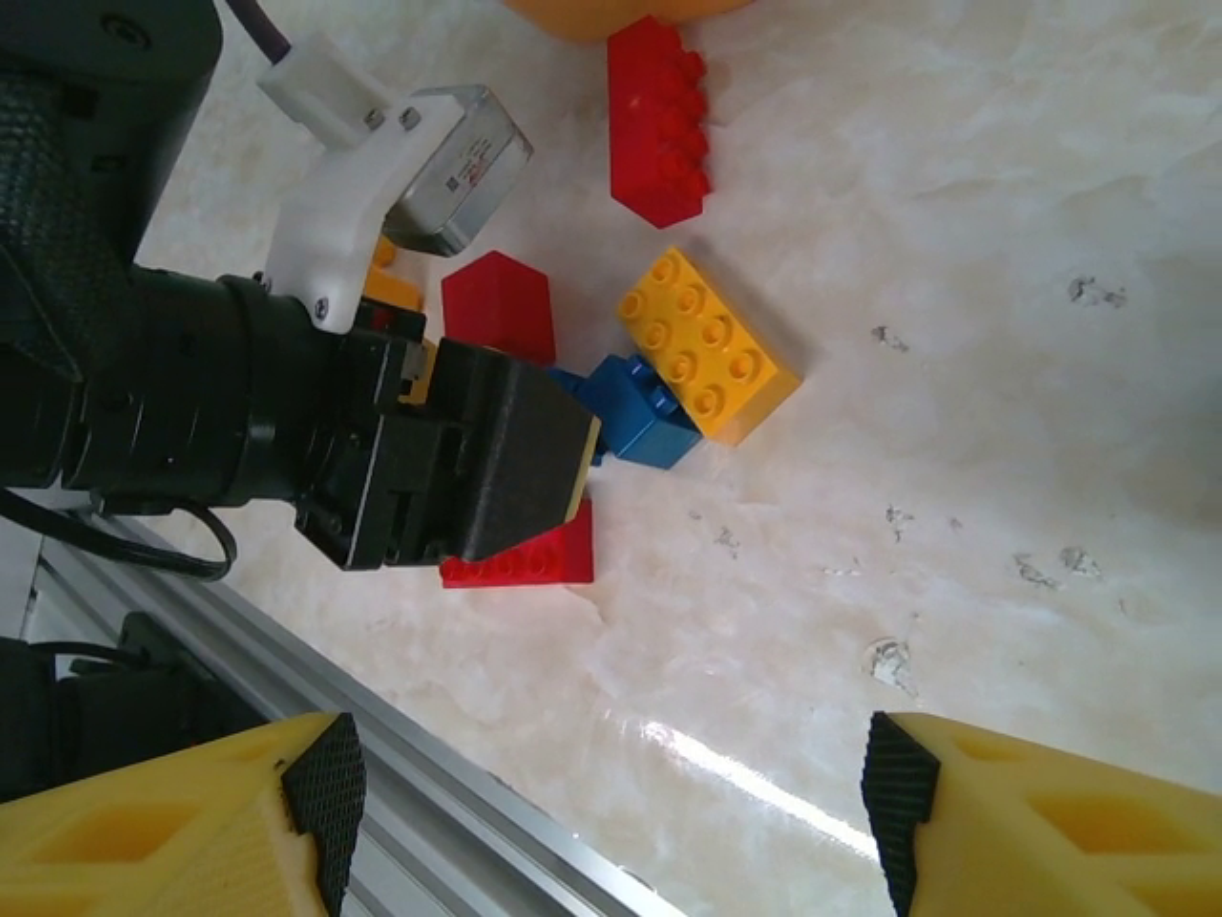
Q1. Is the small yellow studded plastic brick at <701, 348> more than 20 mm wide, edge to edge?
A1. yes

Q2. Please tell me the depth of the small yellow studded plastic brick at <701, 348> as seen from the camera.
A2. 244 mm

